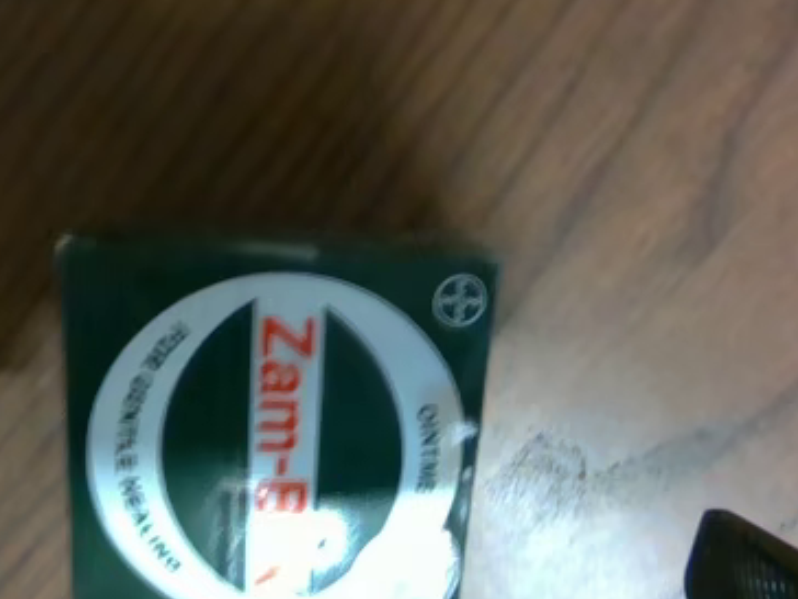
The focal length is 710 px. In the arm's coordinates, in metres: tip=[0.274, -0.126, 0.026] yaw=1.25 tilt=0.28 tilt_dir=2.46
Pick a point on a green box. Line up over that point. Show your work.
Green box: at (277, 363)
Going straight down, the gripper lands at: (325, 517)
Offset right in the image ≈ -0.007 m
Offset up in the image ≈ 0.024 m
Image right, in the arm's axes = (cos(yaw), sin(yaw)) = (cos(1.25), sin(1.25)) = (0.315, 0.949)
Image up, in the arm's axes = (-sin(yaw), cos(yaw)) = (-0.949, 0.315)
Move = offset right · image right + offset up · image up = -0.007 · (0.315, 0.949) + 0.024 · (-0.949, 0.315) = (-0.025, 0.001) m
Target = tip + move = (0.274, -0.126) + (-0.025, 0.001) = (0.249, -0.125) m
Distance to move = √((-0.025)² + 0.001²) = 0.025 m
Lined up to begin with (within 0.02 m)? 0.025 ≥ 0.02, so no
